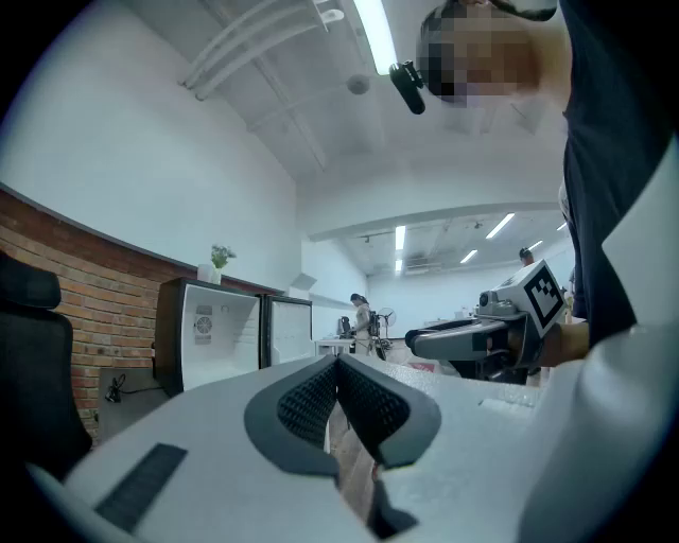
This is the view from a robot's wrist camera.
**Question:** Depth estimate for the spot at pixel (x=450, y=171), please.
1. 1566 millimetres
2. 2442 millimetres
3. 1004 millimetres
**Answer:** 1

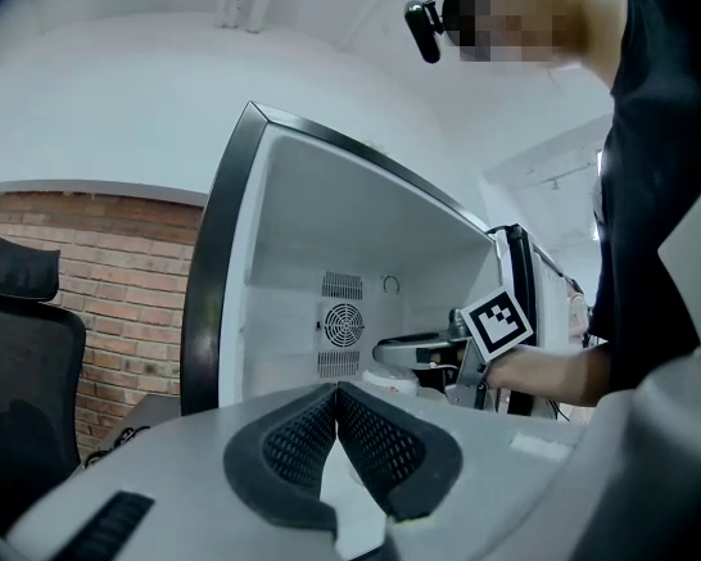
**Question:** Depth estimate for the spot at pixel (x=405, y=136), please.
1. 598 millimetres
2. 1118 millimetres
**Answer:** 2

